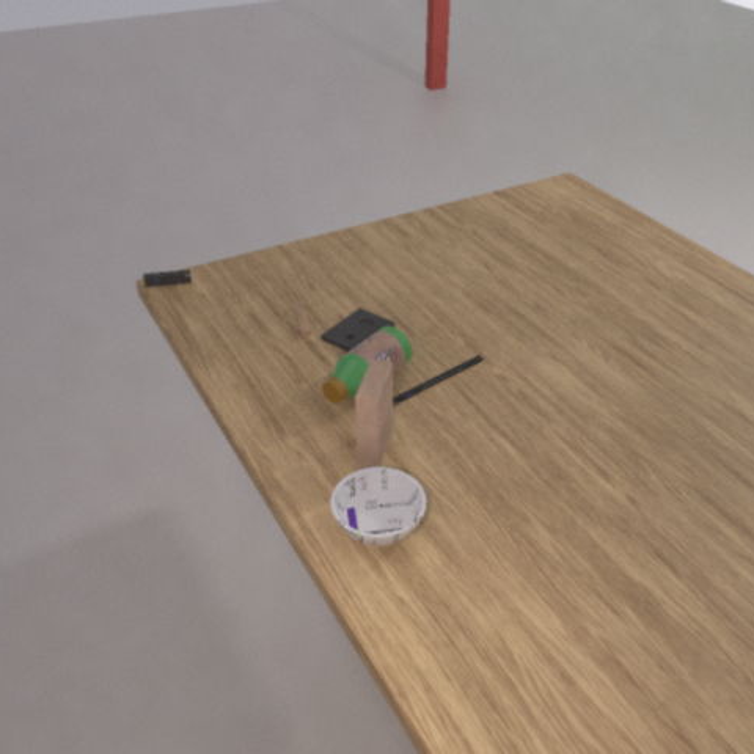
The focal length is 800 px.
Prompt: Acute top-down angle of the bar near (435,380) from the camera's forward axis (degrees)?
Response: 53°.

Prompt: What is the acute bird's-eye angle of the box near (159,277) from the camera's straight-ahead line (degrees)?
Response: 80°.

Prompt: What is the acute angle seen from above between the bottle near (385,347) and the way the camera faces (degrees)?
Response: 39°.

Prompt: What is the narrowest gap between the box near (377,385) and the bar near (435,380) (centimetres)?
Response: 1.8 cm.

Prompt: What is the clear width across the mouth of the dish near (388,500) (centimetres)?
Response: 9.0 cm.

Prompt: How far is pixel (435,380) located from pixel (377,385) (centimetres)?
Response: 18.6 cm.

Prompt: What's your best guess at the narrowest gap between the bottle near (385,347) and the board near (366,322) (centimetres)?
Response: 2.4 cm.

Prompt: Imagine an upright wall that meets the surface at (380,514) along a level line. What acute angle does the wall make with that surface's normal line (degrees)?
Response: 0°.

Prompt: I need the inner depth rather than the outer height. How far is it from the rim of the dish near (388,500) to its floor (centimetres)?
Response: 2.1 cm.

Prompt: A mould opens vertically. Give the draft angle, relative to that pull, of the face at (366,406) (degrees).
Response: 2°.

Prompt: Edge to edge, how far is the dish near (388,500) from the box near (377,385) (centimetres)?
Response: 2.2 cm.

